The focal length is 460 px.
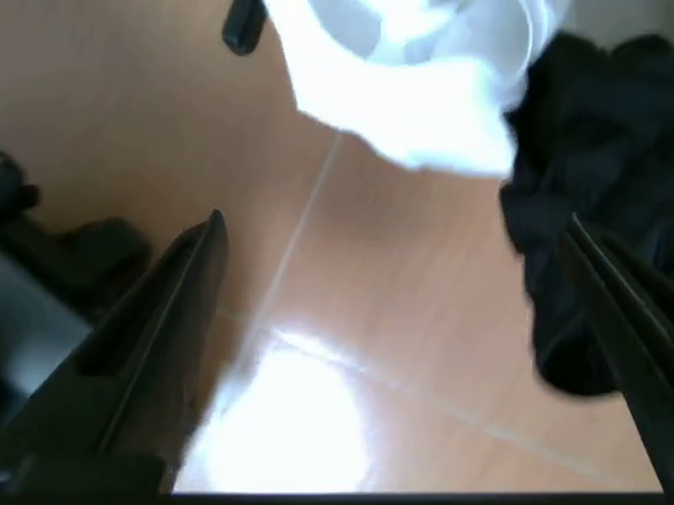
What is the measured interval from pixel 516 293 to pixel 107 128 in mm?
620

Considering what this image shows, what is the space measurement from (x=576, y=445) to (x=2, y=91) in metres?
0.974

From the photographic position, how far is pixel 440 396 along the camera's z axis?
2.200ft

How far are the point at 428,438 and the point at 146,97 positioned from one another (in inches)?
25.02

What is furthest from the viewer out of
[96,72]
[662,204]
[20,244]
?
[96,72]

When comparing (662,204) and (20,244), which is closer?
(662,204)

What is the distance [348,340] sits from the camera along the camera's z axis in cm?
67.0

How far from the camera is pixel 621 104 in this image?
250mm

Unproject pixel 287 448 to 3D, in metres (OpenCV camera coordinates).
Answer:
(-0.075, 0.300, 0.704)

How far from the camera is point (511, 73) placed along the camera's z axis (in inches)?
11.06

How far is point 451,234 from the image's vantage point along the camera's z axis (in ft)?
2.073

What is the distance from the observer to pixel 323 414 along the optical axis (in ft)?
2.266

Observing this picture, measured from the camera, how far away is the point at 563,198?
27.2 cm

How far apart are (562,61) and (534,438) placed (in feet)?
1.901

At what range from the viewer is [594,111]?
259 mm

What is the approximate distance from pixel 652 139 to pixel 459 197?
0.380 metres

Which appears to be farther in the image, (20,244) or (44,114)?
(44,114)

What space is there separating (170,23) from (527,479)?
83.0cm

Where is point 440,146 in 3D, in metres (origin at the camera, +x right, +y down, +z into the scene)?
(0.069, -0.070, 0.302)

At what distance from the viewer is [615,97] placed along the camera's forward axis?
252 mm

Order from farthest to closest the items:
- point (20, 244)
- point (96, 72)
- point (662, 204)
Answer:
point (96, 72) > point (20, 244) > point (662, 204)

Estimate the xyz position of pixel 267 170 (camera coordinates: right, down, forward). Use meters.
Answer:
(-0.095, -0.114, 0.643)

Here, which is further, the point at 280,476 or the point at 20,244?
the point at 280,476
